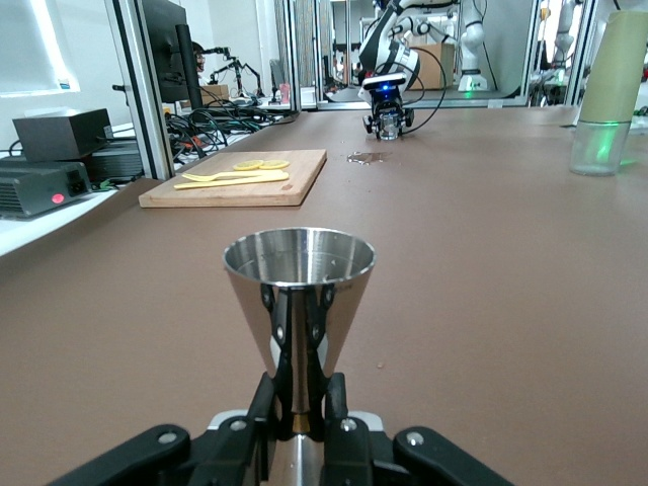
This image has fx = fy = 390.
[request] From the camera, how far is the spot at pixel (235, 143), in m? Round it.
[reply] The spot at pixel (235, 143) appears at a camera distance of 1.08 meters.
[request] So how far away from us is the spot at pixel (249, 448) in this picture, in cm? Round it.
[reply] The spot at pixel (249, 448) has a depth from the camera of 11 centimeters.
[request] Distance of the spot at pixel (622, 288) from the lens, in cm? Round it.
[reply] Looking through the camera, the spot at pixel (622, 288) is about 32 centimeters away.
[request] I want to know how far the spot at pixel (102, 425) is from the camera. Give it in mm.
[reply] The spot at pixel (102, 425) lies at roughly 211 millimeters from the camera.
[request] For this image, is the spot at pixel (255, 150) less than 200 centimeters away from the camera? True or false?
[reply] true
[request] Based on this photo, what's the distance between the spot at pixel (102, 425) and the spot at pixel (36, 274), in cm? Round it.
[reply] The distance of the spot at pixel (102, 425) from the spot at pixel (36, 274) is about 25 centimeters.
